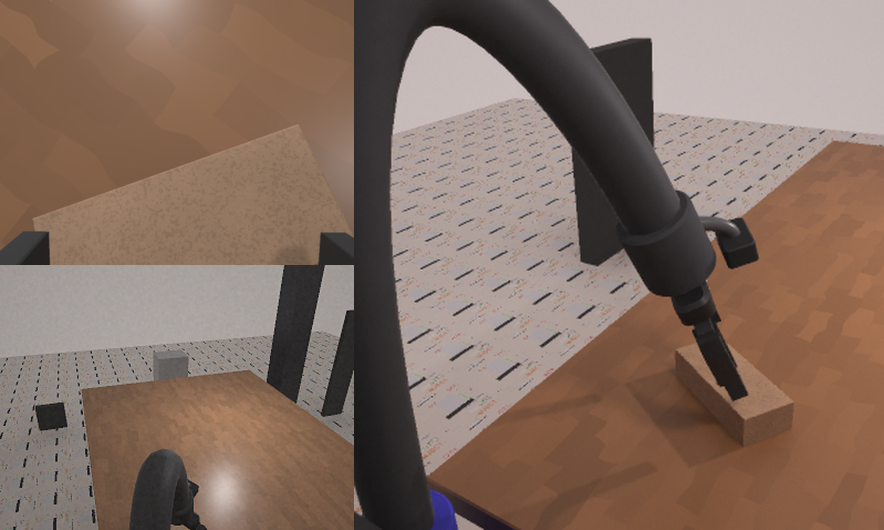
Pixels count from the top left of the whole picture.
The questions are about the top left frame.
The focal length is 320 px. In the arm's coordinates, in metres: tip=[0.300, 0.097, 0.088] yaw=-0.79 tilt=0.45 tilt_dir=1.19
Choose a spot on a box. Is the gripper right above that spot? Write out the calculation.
Box: at (202, 220)
Spot straight below the gripper: (192, 251)
Error right in the image ≈ 0.005 m
Error up in the image ≈ 0.013 m
Image right, in the arm's axes = (cos(yaw), sin(yaw)) = (cos(-0.79), sin(-0.79)) = (0.704, -0.710)
Image up, in the arm's axes = (-sin(yaw), cos(yaw)) = (0.710, 0.704)
Move = error right · image right + error up · image up = 0.005 · (0.704, -0.710) + 0.013 · (0.710, 0.704) = (0.013, 0.006) m
New position = tip + move = (0.300, 0.097) + (0.013, 0.006) = (0.313, 0.103) m
Length of the move = √(0.013² + 0.006²) = 0.014 m
Lined up (within 0.02 m)? 0.014 < 0.02, so yes
